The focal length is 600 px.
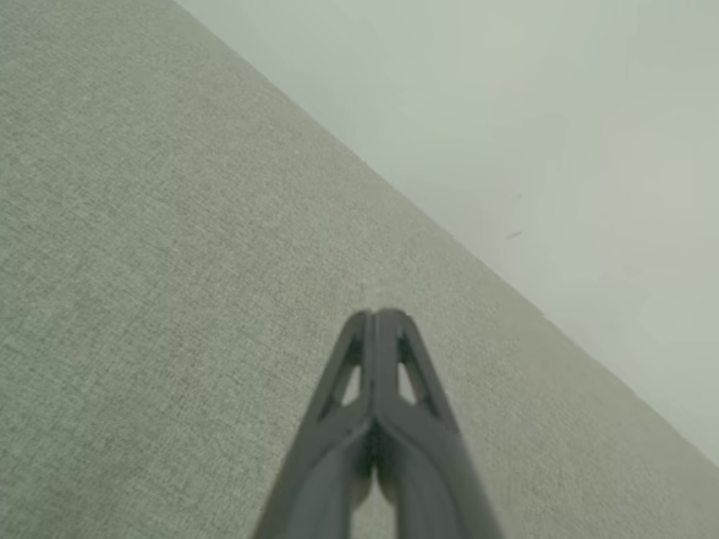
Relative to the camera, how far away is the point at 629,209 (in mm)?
619

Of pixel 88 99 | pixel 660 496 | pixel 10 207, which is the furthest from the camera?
pixel 660 496

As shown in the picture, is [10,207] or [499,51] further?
[499,51]

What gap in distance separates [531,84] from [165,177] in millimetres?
421

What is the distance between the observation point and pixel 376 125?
23.83 inches

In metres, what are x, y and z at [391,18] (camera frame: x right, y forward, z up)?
(0.029, 0.552, 0.232)

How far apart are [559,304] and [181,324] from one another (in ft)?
1.848

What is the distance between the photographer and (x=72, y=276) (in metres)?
0.191

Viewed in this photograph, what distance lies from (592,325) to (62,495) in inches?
25.52

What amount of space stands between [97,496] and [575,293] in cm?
61.2

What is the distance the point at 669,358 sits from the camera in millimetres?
704

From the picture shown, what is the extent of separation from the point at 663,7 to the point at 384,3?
248 mm

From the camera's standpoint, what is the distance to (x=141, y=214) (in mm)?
231

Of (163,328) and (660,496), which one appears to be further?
(660,496)

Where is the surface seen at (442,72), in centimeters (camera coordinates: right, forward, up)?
(7.7, 57.1, 18.8)

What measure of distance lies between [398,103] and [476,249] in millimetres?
185

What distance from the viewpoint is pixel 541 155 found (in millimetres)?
602

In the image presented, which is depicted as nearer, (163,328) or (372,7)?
(163,328)

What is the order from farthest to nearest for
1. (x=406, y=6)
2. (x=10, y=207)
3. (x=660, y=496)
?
1. (x=406, y=6)
2. (x=660, y=496)
3. (x=10, y=207)

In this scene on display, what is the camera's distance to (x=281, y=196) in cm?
31.0

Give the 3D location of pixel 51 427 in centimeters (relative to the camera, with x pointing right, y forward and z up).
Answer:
(-8.1, 15.6, -4.2)

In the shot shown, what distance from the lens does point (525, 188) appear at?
622mm

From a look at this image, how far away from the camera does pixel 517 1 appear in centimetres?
53.3
